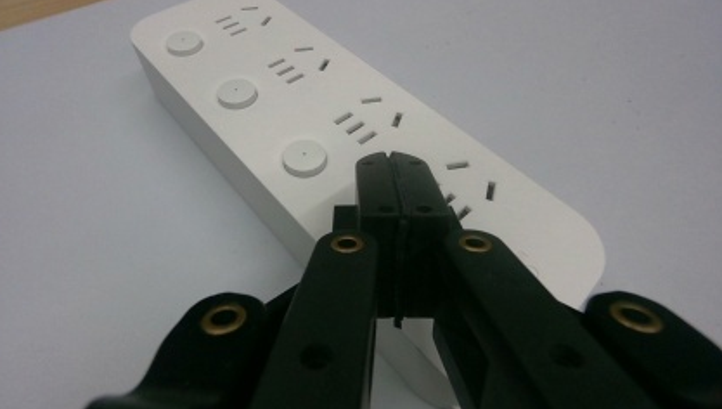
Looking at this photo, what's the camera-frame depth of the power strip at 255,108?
The power strip at 255,108 sits 138 mm from the camera.
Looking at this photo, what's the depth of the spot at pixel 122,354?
The spot at pixel 122,354 sits 118 mm from the camera.
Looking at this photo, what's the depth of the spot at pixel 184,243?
The spot at pixel 184,243 sits 141 mm from the camera.
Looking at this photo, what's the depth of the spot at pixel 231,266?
The spot at pixel 231,266 sits 136 mm from the camera.
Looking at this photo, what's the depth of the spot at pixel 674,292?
The spot at pixel 674,292 sits 135 mm from the camera.
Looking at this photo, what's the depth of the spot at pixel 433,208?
The spot at pixel 433,208 sits 82 mm from the camera.
